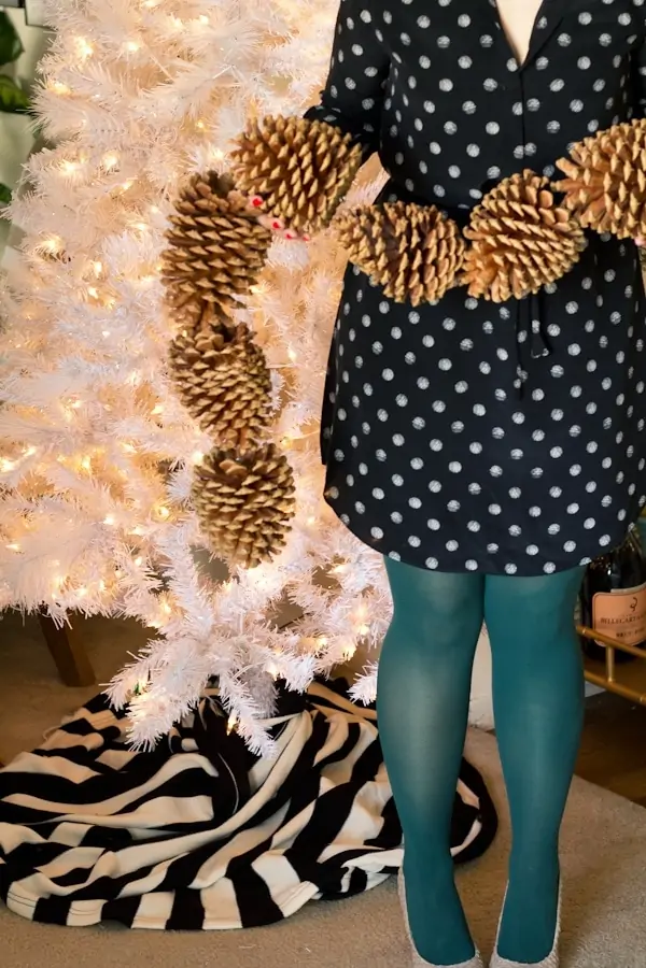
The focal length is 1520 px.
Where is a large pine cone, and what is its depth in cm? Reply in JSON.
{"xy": [211, 248], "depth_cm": 183.6}
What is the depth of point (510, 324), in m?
1.884
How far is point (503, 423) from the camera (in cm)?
191.8
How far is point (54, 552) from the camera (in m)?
2.731
